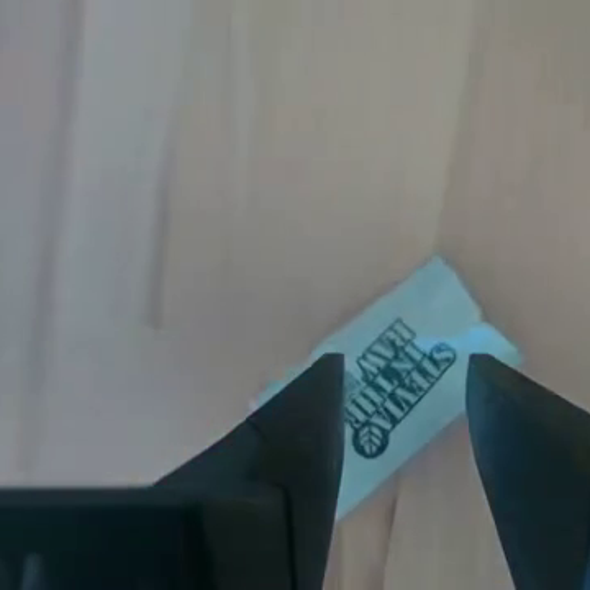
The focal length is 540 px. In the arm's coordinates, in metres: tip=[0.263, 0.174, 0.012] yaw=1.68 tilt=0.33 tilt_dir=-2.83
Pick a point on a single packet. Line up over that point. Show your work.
Single packet: pixel (397, 390)
Where the gripper would land: (414, 369)
Gap right in the image ≈ -0.004 m
Gap up in the image ≈ -0.006 m
Image right, in the arm's axes = (cos(yaw), sin(yaw)) = (cos(1.68), sin(1.68)) = (-0.109, 0.994)
Image up, in the arm's axes = (-sin(yaw), cos(yaw)) = (-0.994, -0.109)
Move = gap right × image right + gap up × image up = -0.004 × (-0.109, 0.994) + (-0.006) × (-0.994, -0.109) = (0.006, -0.003) m
Goal = tip + move = (0.263, 0.174) + (0.006, -0.003) = (0.269, 0.171) m
Distance to move = √(0.006² + (-0.003)²) = 0.007 m
Lined up before moving (within 0.02 m)? 0.007 < 0.02, so yes
